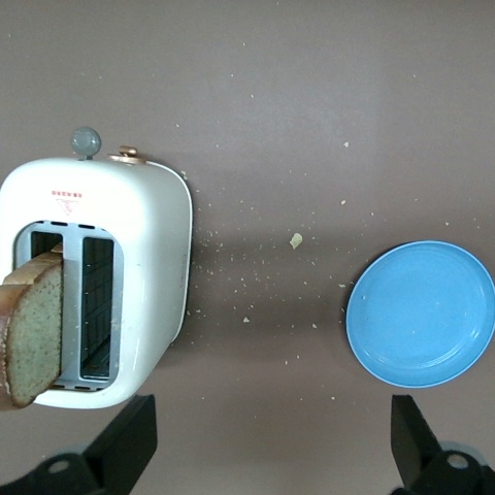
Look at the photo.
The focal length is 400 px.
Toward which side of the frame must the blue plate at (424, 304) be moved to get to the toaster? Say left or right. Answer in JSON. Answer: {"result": "left"}
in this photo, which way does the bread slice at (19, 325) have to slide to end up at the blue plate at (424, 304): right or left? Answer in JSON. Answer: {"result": "right"}
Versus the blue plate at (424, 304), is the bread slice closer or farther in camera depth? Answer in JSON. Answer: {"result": "closer"}
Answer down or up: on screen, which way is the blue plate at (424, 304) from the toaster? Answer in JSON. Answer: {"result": "down"}
